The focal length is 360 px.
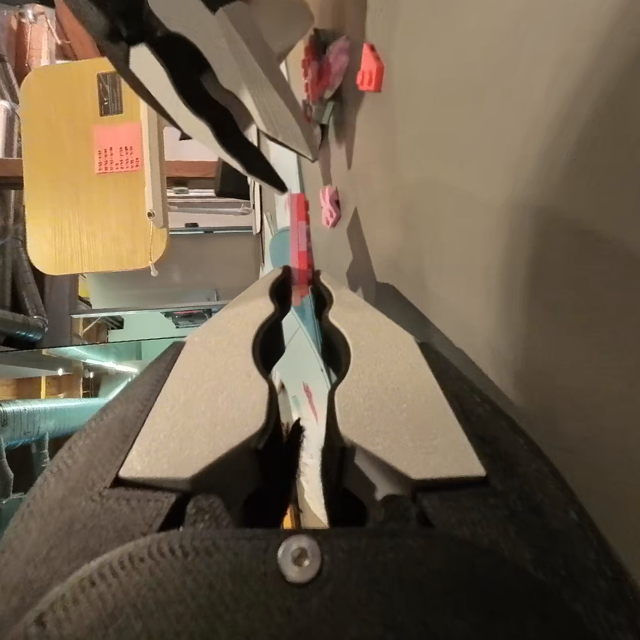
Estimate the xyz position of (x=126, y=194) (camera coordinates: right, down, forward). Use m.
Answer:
(-0.307, -0.199, 0.558)

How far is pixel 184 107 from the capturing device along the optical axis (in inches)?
7.08

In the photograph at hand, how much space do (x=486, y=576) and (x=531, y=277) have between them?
0.178 feet

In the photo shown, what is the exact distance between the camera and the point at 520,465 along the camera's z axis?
69mm

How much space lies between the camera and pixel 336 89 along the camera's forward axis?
0.601 feet

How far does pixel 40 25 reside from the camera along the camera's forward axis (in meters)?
4.379

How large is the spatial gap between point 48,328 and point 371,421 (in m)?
4.428

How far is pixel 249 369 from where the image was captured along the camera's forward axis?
0.086 metres

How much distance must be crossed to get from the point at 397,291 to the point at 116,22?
18.1 centimetres

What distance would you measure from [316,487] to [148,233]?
0.464 metres

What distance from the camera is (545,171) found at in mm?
71

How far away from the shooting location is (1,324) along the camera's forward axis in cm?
275.7

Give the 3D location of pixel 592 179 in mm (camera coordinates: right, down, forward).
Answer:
(46, -24, 63)

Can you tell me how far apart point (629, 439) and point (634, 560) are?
1.9 centimetres

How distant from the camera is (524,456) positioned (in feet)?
0.231

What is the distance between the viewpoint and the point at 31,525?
5.6 centimetres

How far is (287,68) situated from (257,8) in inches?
6.35

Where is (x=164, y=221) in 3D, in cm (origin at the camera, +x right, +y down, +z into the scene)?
(-24.6, -15.6, 55.9)
